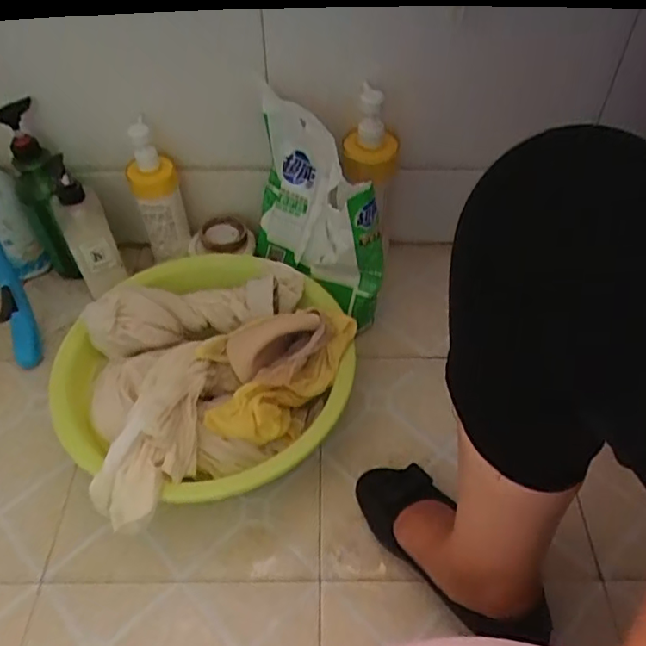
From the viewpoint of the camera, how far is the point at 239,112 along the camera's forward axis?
31.97 inches

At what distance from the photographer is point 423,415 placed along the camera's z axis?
0.785 metres

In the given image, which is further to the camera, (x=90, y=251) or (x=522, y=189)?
(x=90, y=251)

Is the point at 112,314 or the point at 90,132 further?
the point at 90,132

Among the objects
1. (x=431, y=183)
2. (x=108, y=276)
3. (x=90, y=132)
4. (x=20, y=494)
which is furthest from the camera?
(x=431, y=183)

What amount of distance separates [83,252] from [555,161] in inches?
27.63

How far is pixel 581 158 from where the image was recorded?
35.2 centimetres

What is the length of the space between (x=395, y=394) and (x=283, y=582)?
0.280 meters

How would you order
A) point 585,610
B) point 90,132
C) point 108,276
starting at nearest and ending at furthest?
point 585,610 → point 90,132 → point 108,276

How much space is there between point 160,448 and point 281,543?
0.182 meters

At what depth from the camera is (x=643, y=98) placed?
562mm

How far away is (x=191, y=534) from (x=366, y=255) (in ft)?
1.302

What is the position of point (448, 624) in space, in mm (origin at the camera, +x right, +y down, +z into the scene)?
(128, 307, 601)

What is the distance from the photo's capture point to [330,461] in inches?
28.70

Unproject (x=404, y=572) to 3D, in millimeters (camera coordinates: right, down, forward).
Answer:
(87, 267, 630)

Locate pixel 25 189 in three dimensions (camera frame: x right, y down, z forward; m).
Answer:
(-0.430, -0.192, 0.852)

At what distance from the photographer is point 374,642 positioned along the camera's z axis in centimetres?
60.1

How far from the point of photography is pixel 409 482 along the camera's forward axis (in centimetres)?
66.6

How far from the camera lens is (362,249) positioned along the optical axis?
740 mm

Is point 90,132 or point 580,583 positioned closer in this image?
point 580,583

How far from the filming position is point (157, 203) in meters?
0.846

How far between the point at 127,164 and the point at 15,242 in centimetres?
26.2

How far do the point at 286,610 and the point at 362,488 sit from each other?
152 millimetres
